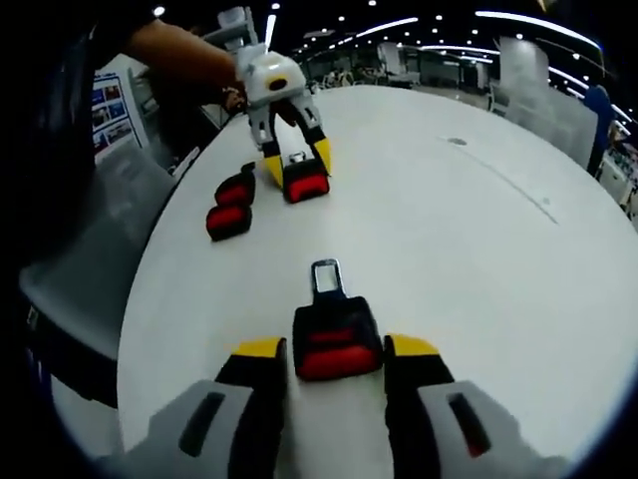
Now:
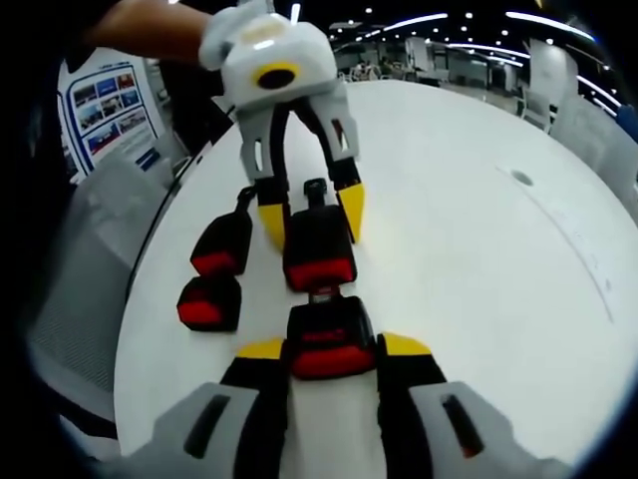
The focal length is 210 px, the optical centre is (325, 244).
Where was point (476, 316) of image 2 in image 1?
[410, 203]
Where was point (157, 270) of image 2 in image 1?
[173, 223]
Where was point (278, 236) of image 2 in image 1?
[276, 174]
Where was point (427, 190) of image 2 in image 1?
[376, 151]
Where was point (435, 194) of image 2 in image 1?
[381, 152]
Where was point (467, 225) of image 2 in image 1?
[403, 164]
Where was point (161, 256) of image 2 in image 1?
[177, 215]
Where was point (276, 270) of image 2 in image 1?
[275, 197]
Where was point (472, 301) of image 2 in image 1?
[406, 196]
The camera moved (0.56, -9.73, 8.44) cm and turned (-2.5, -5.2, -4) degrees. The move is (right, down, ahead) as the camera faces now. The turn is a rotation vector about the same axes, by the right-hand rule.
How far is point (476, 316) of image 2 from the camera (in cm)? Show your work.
Same point in image 1: (410, 203)
Lens distortion: too large to triangulate
Estimated depth ≈ 11.5 cm
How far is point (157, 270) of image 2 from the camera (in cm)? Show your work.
Same point in image 1: (173, 223)
Lens distortion: too large to triangulate
Estimated depth ≈ 21.0 cm
